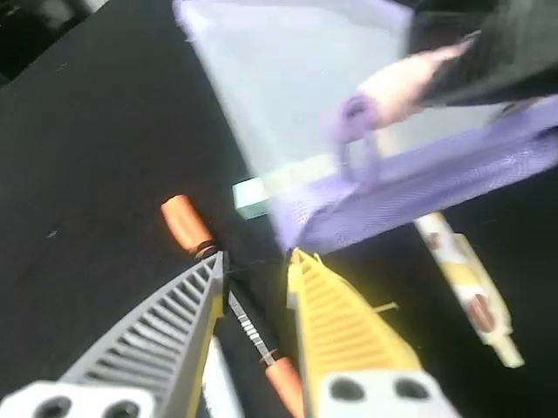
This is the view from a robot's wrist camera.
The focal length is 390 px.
The camera depth at point 97,327 is 28.4 cm.
The estimated depth of point 370,97 from the camera is 10.6 cm.
Behind point 246,336, at a greater camera distance, sits point 112,156, by 13.9 cm.
Of the two, point 42,307 and point 486,218, the farther is point 42,307.
Point 392,237 is at a depth of 22.5 cm.
The direct distance between point 392,237 and point 246,336 works out to 10.3 cm.
